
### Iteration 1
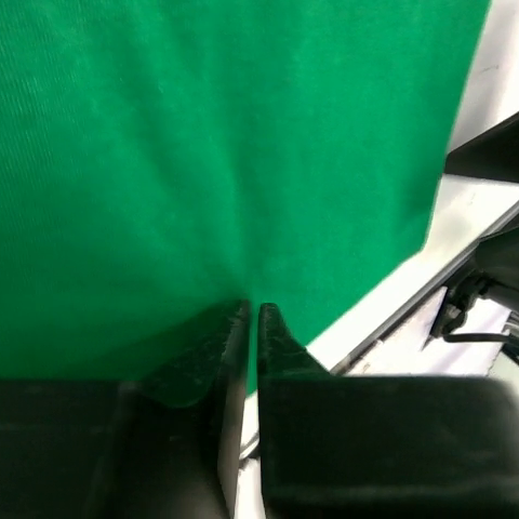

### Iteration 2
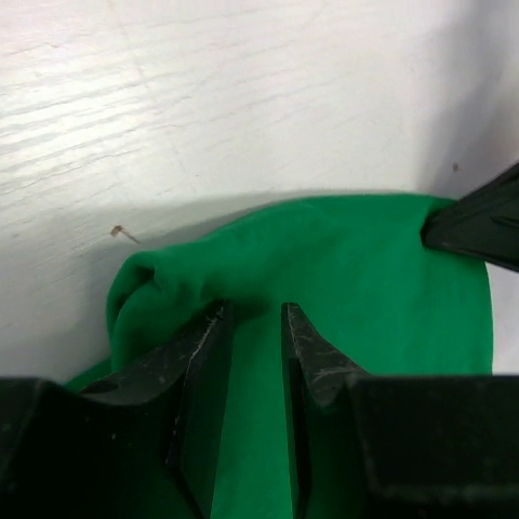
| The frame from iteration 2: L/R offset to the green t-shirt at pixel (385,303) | 61 mm to the right. |
